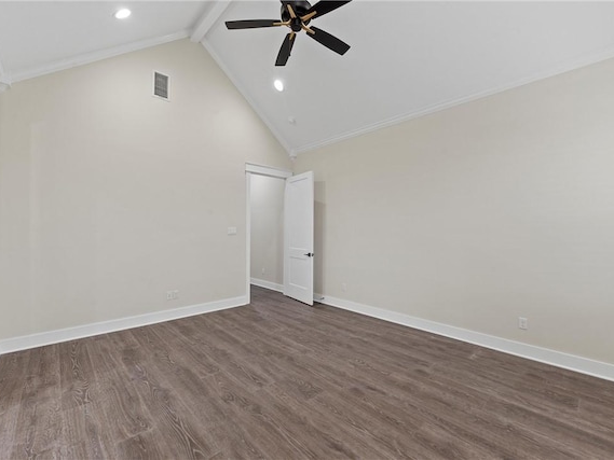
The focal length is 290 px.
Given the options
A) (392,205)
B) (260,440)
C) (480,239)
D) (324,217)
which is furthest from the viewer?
(324,217)

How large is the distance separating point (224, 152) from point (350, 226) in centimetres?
235

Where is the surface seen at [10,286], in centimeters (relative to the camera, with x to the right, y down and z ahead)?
(-308, 58, 294)

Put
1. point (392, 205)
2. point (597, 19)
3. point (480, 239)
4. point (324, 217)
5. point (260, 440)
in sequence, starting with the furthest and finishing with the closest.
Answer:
point (324, 217) → point (392, 205) → point (480, 239) → point (597, 19) → point (260, 440)

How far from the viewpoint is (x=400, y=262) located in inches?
163

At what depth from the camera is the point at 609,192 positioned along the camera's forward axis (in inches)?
107

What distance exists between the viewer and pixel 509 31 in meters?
2.81

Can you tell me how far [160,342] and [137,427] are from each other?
152 cm

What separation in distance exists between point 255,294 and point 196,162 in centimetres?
274

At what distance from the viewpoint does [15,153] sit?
117 inches

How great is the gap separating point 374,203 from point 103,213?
3.64m

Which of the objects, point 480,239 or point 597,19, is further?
point 480,239

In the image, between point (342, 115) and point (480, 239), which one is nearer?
point (480, 239)

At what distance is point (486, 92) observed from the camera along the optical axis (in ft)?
11.0

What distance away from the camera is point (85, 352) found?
9.69 ft

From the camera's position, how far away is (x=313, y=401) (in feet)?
7.26

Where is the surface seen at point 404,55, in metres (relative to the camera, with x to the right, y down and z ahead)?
(1.09, -1.97, 3.36)

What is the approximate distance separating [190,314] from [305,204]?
2526 mm

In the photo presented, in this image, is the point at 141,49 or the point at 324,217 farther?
the point at 324,217

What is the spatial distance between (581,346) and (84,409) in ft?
13.8

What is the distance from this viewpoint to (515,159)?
3191 mm

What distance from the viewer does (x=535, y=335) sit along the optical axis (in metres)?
3.05

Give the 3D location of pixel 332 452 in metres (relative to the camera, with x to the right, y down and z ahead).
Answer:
(0.15, 1.29, 1.70)
